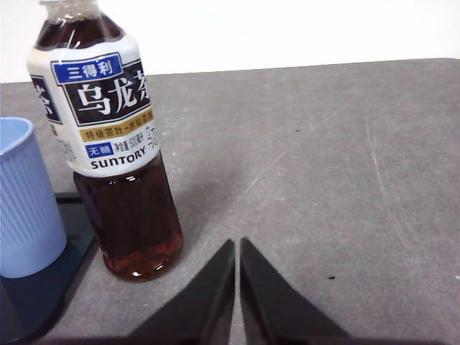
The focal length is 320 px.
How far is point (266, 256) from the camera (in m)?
0.264
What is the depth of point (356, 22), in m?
0.634
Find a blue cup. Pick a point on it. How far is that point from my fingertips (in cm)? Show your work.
Where the fingertips would meet: at (238, 249), depth ≈ 12.3 cm
Blue cup: at (32, 235), depth ≈ 24.6 cm
Forward = object depth - fingertip depth = 24.6 - 12.3 = 12.3 cm
Right of the fingertips ≈ -15.4 cm
Down from the fingertips ≈ 1.9 cm
Straight-line distance = √(forward² + right² + down²) = √(12.3² + (-15.4)² + 1.9²) = 19.8 cm
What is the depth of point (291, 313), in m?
0.073
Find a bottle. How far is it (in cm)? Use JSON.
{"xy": [85, 66], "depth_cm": 16.1}
